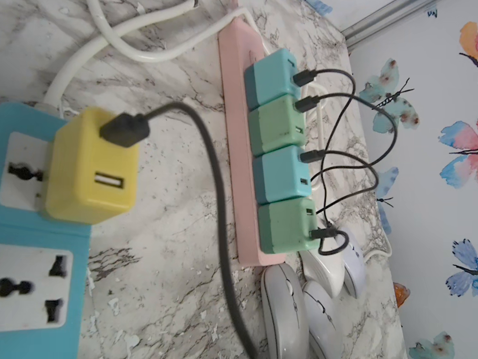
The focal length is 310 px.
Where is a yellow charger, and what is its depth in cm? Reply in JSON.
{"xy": [89, 171], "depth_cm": 12.1}
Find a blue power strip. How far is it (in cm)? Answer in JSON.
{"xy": [9, 299], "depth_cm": 13.2}
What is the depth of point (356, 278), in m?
0.44
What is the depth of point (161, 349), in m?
0.21
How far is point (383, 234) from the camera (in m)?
0.65
